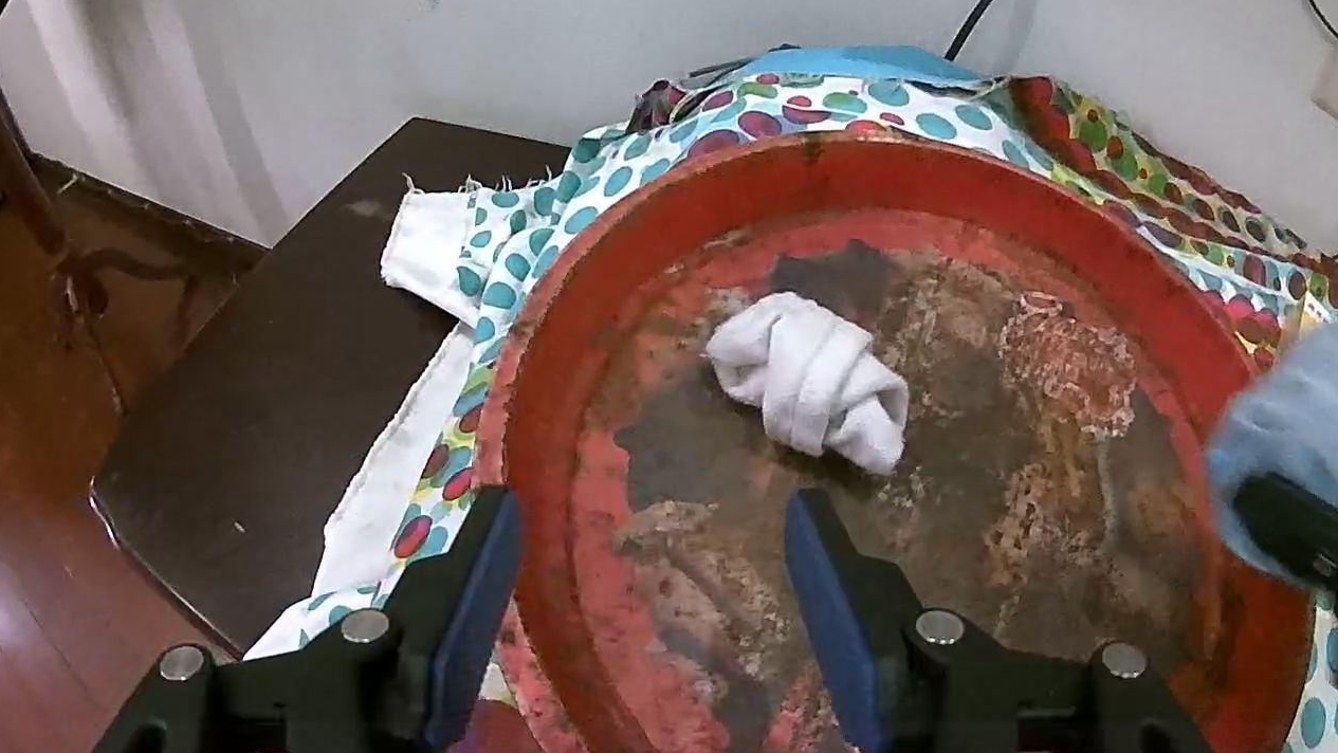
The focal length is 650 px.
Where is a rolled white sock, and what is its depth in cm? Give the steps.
Position in the image: (811, 390)
Opposite edges: (779, 444), (848, 321)
Apparent span = √((848 - 779)² + (444 - 321)²) = 141 px
Physical span ≈ 4.5 cm
Depth = focal length × physical span / apparent span = 650 × 4.5 / 141 = 20.7 cm
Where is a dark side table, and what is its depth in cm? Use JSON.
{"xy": [261, 380], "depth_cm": 41.0}
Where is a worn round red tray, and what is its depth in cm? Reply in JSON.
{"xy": [875, 168], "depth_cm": 29.0}
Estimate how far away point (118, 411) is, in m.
0.851
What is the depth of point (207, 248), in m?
1.087
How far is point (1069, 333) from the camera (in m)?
0.257
